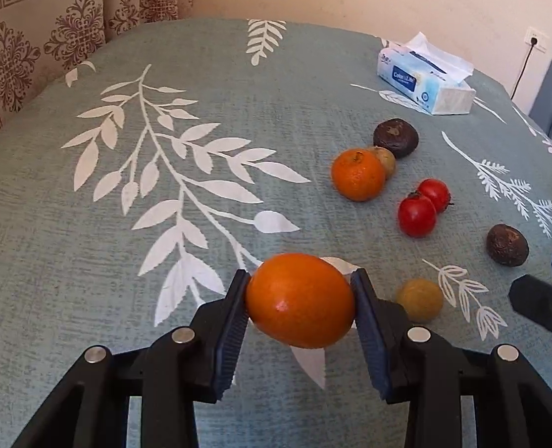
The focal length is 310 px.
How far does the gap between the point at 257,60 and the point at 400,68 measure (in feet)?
0.641

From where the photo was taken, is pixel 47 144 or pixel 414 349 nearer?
pixel 414 349

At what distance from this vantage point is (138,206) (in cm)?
19.0

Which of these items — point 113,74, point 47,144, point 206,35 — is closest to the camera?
point 47,144

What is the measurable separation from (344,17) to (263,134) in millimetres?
977

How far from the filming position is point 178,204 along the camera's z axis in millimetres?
197

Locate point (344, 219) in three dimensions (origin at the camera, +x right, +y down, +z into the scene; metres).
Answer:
(0.047, -0.003, 0.205)

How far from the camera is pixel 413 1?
2.763 feet

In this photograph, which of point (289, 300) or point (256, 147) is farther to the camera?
point (256, 147)

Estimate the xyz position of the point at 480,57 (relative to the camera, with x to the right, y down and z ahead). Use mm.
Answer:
(902, -732, 978)

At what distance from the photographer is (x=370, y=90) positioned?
1.138ft

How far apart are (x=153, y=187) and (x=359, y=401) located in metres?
0.185

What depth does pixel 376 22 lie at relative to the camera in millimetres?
923

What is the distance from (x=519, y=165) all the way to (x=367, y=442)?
364 millimetres

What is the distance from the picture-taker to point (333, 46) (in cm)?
42.0

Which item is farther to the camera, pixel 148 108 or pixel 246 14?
pixel 246 14

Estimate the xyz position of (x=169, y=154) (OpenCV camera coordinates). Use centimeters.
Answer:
(-8.6, -5.4, 22.9)

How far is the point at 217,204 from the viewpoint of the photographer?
0.660 feet

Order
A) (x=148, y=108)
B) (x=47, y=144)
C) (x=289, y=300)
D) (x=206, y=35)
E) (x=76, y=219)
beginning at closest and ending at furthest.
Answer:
(x=289, y=300) < (x=76, y=219) < (x=47, y=144) < (x=148, y=108) < (x=206, y=35)

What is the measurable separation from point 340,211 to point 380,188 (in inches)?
1.33

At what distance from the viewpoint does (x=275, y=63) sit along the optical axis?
368mm

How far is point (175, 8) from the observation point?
1.921ft

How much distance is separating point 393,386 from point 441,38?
134.7 centimetres
